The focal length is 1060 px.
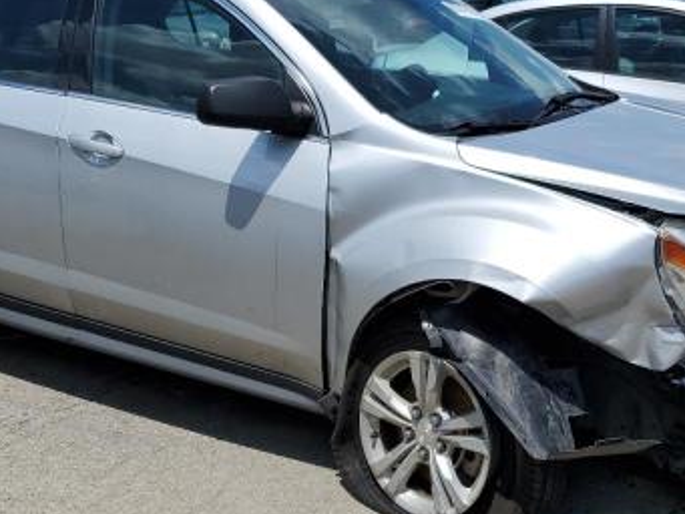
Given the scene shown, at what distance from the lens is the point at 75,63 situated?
163 inches

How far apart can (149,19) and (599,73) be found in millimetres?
4134

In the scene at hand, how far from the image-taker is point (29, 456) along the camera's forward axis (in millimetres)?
3986

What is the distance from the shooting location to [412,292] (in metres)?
3.28

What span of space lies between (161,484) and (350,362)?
852mm

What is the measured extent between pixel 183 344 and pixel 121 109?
91 centimetres

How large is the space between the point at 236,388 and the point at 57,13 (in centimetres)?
167

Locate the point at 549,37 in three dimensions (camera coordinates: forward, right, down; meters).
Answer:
(7.52, 1.47, -1.56)

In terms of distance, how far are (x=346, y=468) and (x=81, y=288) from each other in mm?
1322

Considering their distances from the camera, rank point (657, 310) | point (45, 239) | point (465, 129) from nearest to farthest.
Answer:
point (657, 310)
point (465, 129)
point (45, 239)

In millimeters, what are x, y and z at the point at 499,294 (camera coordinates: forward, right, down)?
(3157, 468, 111)

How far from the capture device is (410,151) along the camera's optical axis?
339cm

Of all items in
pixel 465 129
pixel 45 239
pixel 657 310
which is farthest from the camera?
pixel 45 239

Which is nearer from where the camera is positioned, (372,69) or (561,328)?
(561,328)

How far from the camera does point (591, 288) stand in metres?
3.00

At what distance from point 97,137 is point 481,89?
1.45m

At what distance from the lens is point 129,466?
3.90m

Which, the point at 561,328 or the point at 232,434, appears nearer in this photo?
the point at 561,328

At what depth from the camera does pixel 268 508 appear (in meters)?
3.58

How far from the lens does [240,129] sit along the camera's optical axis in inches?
145

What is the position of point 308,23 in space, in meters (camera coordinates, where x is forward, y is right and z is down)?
(3.76, -0.12, -0.83)

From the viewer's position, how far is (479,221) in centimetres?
320

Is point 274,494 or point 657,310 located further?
point 274,494
